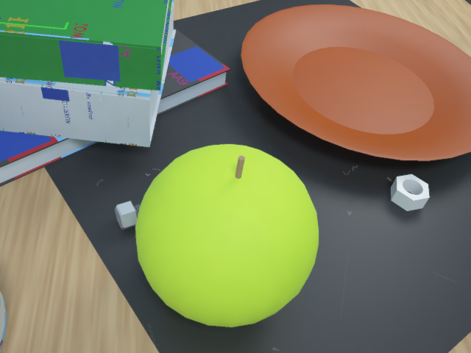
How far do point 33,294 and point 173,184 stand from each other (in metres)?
0.092

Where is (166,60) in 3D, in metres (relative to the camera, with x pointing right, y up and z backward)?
(-0.048, 0.081, -0.334)

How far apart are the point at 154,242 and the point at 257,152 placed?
5.7 centimetres

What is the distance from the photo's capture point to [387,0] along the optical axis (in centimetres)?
48.2

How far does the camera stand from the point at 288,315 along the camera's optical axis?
0.228m

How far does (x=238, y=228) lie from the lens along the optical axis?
0.173m

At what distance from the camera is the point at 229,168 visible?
7.37 inches

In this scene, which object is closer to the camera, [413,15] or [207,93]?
[207,93]

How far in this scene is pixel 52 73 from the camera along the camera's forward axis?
0.244 m

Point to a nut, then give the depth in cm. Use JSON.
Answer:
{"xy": [413, 188], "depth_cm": 29.3}

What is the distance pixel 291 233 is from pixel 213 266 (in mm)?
33

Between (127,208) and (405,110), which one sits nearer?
(127,208)

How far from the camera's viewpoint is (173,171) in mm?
193

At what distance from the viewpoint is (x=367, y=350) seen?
0.221 metres

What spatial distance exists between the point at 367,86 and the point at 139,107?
19.0cm

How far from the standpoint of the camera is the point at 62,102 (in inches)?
9.94

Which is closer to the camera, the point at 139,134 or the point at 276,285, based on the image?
the point at 276,285

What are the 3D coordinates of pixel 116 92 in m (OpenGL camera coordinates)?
(-0.062, 0.044, -0.249)
